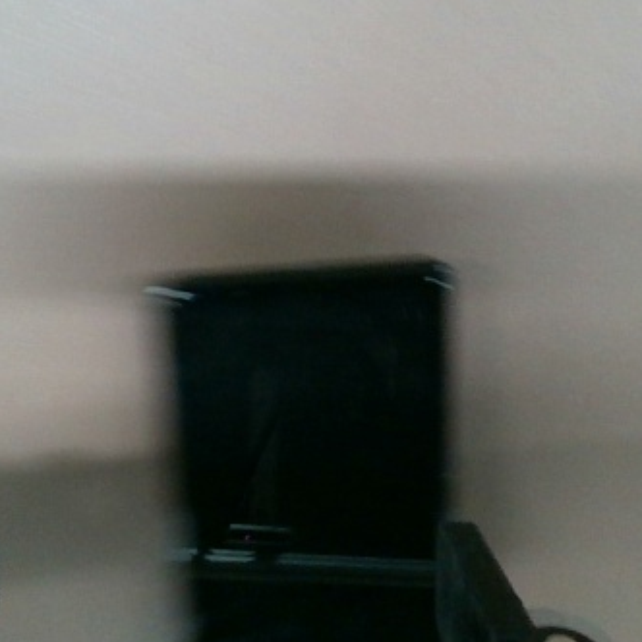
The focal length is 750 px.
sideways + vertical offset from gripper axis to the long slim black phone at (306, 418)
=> 20 millimetres right, then 25 millimetres up.
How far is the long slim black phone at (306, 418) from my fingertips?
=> About 32 millimetres.
